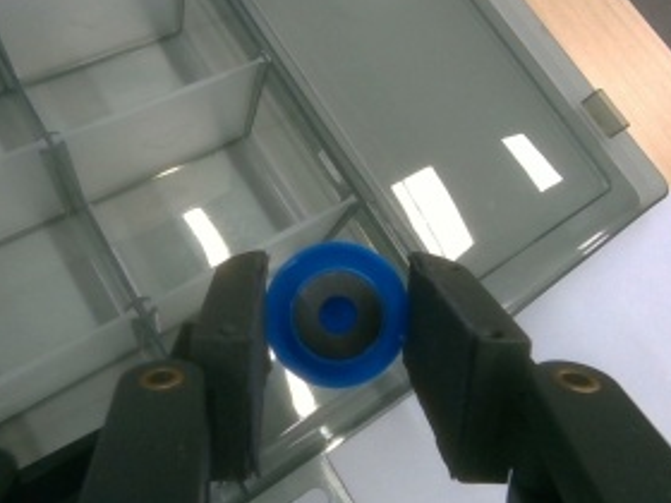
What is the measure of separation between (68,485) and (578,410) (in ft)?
0.20

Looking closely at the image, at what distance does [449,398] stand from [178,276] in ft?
0.35

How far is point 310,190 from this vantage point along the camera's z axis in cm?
18.3

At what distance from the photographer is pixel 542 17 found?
28.1 cm

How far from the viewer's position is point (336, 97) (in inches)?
7.76

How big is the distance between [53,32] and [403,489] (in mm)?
178

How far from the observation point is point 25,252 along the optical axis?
0.15 metres

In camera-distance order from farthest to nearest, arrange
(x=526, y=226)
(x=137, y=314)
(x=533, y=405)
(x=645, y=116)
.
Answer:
(x=645, y=116) > (x=526, y=226) > (x=137, y=314) > (x=533, y=405)

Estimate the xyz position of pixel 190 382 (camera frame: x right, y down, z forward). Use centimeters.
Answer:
(-1.9, 1.7, 6.5)

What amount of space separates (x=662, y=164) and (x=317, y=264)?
248mm

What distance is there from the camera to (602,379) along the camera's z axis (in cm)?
7.1

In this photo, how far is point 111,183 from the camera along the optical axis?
0.15 metres

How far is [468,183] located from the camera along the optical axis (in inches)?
7.93

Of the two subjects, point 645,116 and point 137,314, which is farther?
point 645,116

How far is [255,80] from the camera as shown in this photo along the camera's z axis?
0.15m

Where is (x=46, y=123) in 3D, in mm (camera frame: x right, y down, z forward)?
(-95, -42, 164)

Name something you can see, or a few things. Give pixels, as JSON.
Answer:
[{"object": "small blue ring", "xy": [334, 314]}]

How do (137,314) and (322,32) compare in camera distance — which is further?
(322,32)
